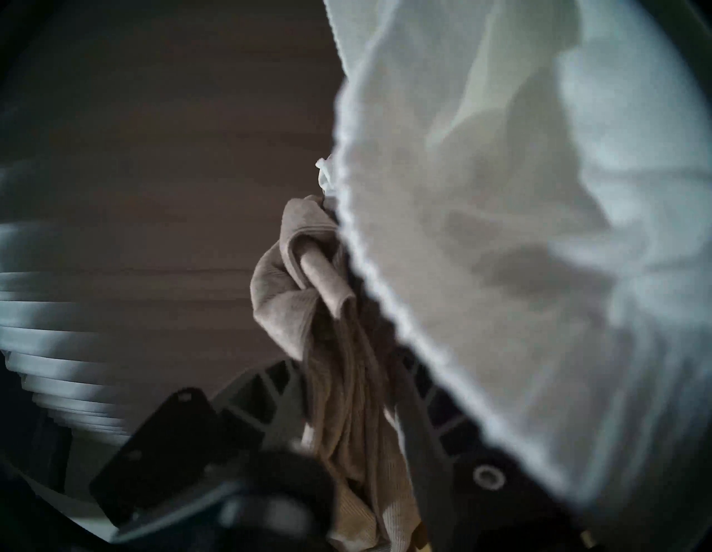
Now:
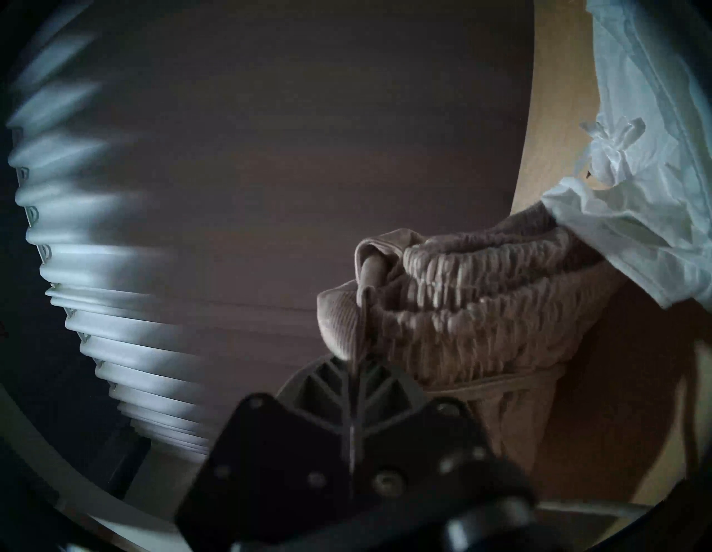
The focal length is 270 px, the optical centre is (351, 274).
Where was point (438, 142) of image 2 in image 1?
[323, 93]
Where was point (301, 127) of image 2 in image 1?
[177, 75]
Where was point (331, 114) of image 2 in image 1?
[209, 60]
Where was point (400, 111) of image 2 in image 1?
[283, 59]
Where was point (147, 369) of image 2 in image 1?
[50, 354]
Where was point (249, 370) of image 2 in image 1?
[150, 342]
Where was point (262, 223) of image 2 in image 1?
[140, 181]
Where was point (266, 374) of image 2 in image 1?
[168, 344]
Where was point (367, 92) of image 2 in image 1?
[248, 38]
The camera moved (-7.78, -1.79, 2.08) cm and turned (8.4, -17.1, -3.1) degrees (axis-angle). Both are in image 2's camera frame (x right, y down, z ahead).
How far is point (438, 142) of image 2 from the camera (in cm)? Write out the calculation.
Same point in image 1: (323, 93)
Lens distortion: too large to triangulate
Depth ≈ 72.4 cm
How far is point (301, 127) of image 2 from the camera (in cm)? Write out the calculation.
Same point in image 1: (177, 75)
Lens distortion: too large to triangulate
Depth ≈ 73.7 cm
